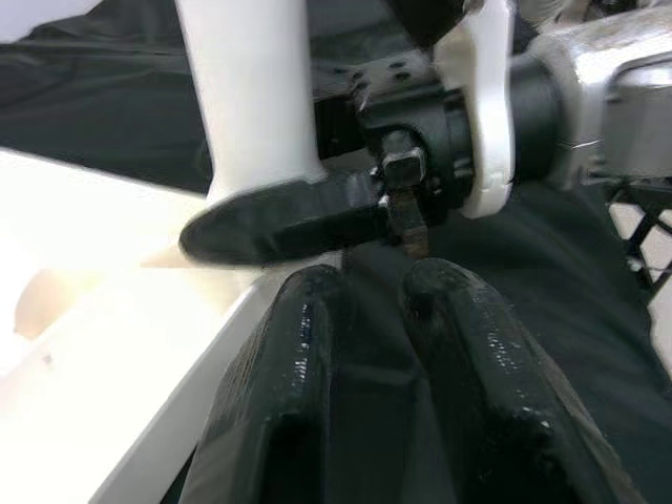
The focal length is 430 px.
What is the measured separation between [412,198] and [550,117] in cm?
5.2

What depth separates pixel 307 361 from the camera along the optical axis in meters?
0.063

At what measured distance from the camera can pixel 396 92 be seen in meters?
0.135

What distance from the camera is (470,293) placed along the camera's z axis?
2.85 inches

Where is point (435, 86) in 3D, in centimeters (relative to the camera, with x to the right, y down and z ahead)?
(3.0, -5.2, 13.4)

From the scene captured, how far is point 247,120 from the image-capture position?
13.9cm

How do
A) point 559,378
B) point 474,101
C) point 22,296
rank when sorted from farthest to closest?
1. point 22,296
2. point 474,101
3. point 559,378

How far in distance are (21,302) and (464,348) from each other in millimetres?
194

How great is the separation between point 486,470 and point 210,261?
0.356 ft

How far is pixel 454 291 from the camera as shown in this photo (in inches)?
2.92

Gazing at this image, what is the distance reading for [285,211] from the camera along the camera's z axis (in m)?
0.128

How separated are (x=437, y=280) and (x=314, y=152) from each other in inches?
3.57

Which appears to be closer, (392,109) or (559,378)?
(559,378)

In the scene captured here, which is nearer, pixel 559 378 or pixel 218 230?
pixel 559 378

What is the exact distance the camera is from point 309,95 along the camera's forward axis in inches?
5.75

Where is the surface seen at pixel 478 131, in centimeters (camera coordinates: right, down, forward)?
(4.2, -3.6, 13.0)

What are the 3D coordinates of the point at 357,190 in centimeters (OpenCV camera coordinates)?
(0.5, -1.8, 13.0)

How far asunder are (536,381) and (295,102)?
0.114 meters

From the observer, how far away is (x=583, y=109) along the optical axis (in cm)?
13.1

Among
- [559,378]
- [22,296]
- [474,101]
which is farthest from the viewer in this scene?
[22,296]

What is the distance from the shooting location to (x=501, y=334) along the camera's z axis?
6.5cm

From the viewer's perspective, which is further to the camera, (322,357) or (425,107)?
(425,107)
